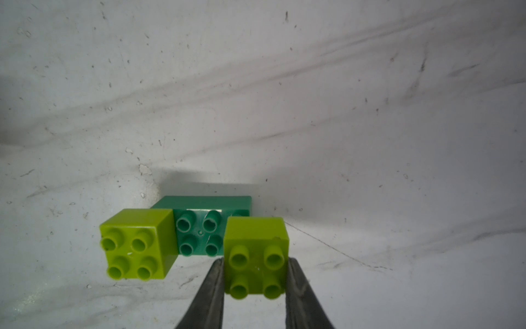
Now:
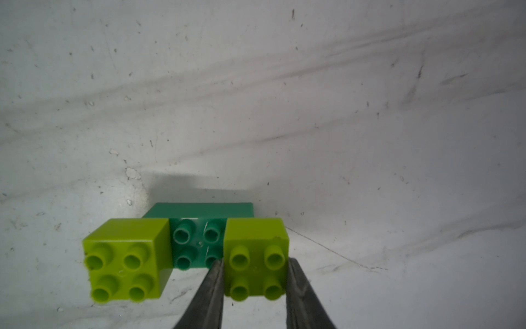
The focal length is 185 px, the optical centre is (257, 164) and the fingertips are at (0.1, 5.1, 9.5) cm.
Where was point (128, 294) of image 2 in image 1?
[137, 273]
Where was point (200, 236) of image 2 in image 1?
[200, 225]
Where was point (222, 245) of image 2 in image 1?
[221, 238]
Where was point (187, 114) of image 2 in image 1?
[190, 115]
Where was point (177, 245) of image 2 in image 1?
[180, 233]
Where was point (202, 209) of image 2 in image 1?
[204, 202]
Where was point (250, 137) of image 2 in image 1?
[248, 136]
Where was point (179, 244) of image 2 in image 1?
[181, 232]
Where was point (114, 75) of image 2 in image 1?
[127, 83]
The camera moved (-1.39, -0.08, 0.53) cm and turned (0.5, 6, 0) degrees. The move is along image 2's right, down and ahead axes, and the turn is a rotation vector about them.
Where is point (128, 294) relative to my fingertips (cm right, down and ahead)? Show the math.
Match in image 1: (137, 273)
Lens distortion: small
With the camera's turn undone = (137, 273) rotated by (-0.5, -6, 0) degrees = (107, 284)
Shift in x = 107 - 128 = -21 px
Pixels from centre = 107 - 257 = -150 px
Depth = (focal length * move right - pixels from centre * move ahead) / shift = (185 * (-1.39) - (-150) * 0.53) / (-21) = (-257.15 - (-79.5)) / (-21) = -177.65 / (-21) = 8.5 cm
Right of the camera ~ -5.9 cm
Down from the camera ~ 5.6 cm
From the fingertips = (right, down, depth) - fingertips = (-5.9, 5.6, 8.5) - (0.1, 5.1, 9.5) = (-6.0, 0.5, -1.0) cm
Between the fingers? no
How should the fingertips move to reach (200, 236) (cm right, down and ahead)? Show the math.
Match in image 1: (200, 225)
Lens distortion: small
With the camera's turn undone = (200, 225) rotated by (-0.5, -6, 0) degrees = (178, 229)
Shift in x = 178 - 200 = -22 px
Pixels from centre = 178 - 257 = -79 px
Depth = (focal length * move right - pixels from centre * move ahead) / shift = (185 * (-1.39) - (-79) * 0.53) / (-22) = (-257.15 - (-41.87)) / (-22) = -215.28 / (-22) = 9.8 cm
Right of the camera ~ -3.0 cm
Down from the camera ~ 3.6 cm
From the fingertips = (right, down, depth) - fingertips = (-3.0, 3.6, 9.8) - (0.1, 5.1, 9.5) = (-3.1, -1.5, 0.3) cm
Between the fingers? maybe
